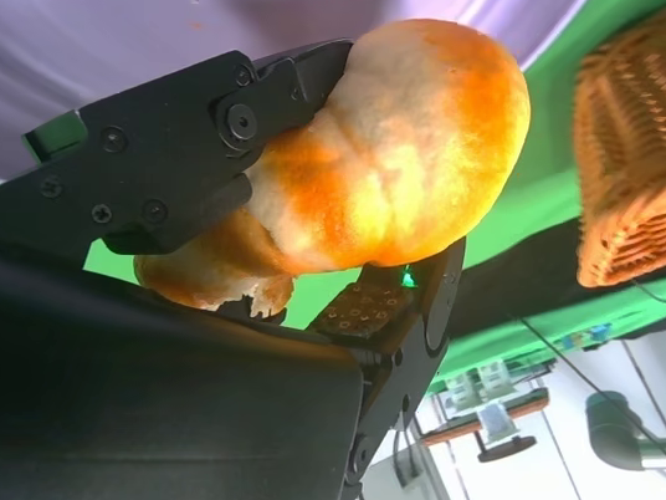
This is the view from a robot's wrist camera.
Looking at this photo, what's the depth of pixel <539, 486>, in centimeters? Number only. 164
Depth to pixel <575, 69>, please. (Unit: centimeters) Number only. 22
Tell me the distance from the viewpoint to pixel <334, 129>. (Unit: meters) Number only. 0.09
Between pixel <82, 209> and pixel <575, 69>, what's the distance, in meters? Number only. 0.22
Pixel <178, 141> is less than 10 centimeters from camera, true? Yes.
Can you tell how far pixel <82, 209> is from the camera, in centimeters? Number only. 7
